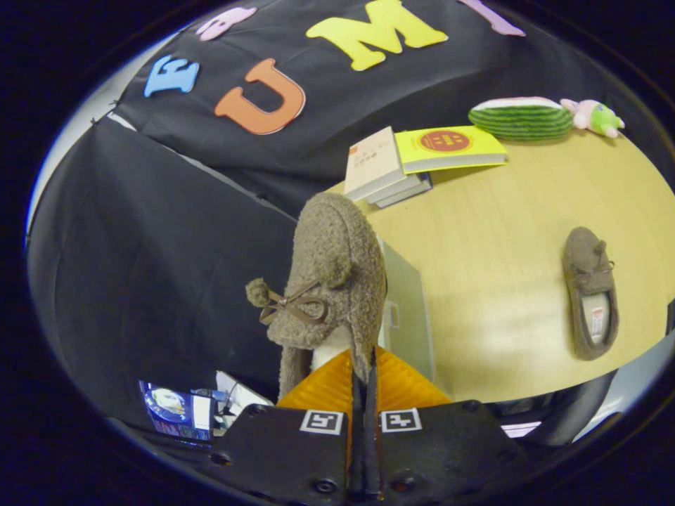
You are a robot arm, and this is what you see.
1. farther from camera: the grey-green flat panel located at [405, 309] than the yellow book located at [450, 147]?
no
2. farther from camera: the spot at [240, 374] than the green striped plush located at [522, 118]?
yes
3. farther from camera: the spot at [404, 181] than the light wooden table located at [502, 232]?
yes
